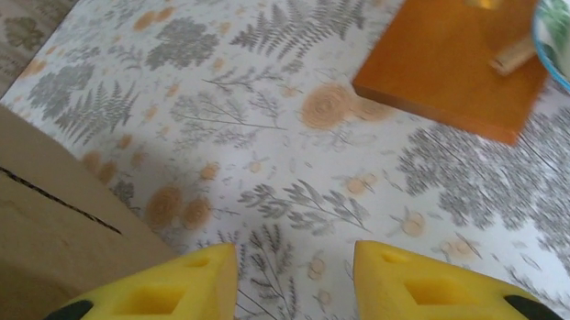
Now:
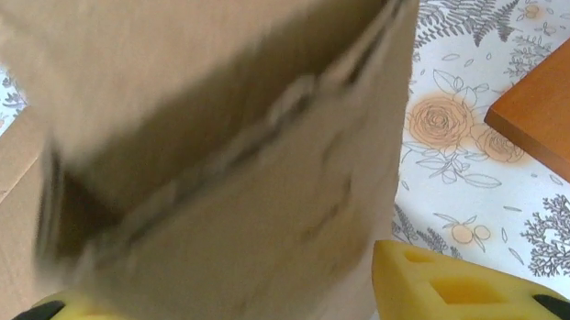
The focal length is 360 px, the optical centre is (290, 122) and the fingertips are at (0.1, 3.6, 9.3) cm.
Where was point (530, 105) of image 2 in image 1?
[377, 71]
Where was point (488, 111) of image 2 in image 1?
[353, 85]
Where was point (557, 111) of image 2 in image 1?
[395, 68]
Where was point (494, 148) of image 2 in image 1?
[367, 111]
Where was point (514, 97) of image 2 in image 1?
[365, 69]
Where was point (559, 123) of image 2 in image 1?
[399, 76]
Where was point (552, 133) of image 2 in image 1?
[397, 85]
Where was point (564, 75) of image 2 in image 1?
[398, 39]
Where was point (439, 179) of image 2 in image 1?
[332, 150]
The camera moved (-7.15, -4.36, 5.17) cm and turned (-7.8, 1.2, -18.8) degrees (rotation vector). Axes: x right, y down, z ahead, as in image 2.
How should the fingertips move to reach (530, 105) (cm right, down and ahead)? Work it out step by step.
Same point in image 1: (377, 71)
Lens distortion: small
Without the rotation = (377, 71) rotated by (7.8, -1.2, 18.8) degrees = (391, 52)
Shift in x = 391 - 530 = -139 px
Pixels from centre = 391 - 290 = 101 px
Depth = (focal length * move right - pixels from centre * move ahead) / shift = (360 * (-7.15) - 101 * 5.17) / (-139) = (-2574 - 522.17) / (-139) = -3096.17 / (-139) = 22.3 cm
Right of the camera ~ 15.1 cm
Down from the camera ~ -1.0 cm
From the fingertips = (right, down, depth) - fingertips = (15.1, -1.0, 22.3) - (0.1, 3.6, 9.3) = (15.0, -4.6, 13.0) cm
Between the fingers? no
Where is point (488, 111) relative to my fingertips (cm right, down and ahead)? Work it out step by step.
Same point in image 1: (353, 85)
Lens distortion: small
Without the rotation = (353, 85) rotated by (7.8, -1.2, 18.8) degrees = (363, 57)
Shift in x = 363 - 488 = -125 px
Pixels from centre = 363 - 290 = 73 px
Depth = (focal length * move right - pixels from centre * move ahead) / shift = (360 * (-7.15) - 73 * 5.17) / (-125) = (-2574 - 377.41) / (-125) = -2951.41 / (-125) = 23.6 cm
Right of the camera = (x - centre x) * depth / focal length = (488 - 290) * 23.6 / 360 = 13.0 cm
Down from the camera = (y - centre y) * depth / focal length = (111 - 122) * 23.6 / 360 = -0.7 cm
From the fingertips = (right, down, depth) - fingertips = (13.0, -0.7, 23.6) - (0.1, 3.6, 9.3) = (12.9, -4.3, 14.3) cm
Between the fingers? no
